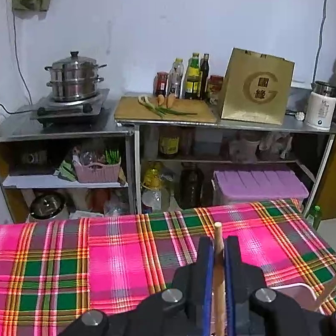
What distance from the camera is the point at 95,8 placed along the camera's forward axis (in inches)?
47.33

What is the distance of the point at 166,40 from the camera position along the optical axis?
132.5cm

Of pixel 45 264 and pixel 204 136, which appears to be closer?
pixel 45 264

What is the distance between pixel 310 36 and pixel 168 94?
3.236 ft

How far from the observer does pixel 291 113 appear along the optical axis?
129.7 centimetres

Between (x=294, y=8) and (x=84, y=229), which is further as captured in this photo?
(x=294, y=8)

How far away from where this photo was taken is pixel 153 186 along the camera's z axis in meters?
1.477

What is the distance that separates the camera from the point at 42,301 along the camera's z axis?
37.1 centimetres

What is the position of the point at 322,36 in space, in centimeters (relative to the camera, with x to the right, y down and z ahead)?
(96.0, -88.8, 130.8)

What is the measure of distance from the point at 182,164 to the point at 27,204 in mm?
1002

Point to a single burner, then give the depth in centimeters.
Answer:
[68,109], 105.7 centimeters

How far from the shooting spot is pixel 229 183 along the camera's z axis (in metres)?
1.395

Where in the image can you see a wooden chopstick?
(218,292)

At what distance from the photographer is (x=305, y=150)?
149.5cm

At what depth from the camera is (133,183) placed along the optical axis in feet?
4.025

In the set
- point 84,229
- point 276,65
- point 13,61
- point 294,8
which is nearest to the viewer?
point 84,229

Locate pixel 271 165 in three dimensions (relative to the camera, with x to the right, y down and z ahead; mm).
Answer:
(670, -23, 1596)

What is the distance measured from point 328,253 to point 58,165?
119.4 cm

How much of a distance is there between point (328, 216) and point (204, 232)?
147.6cm
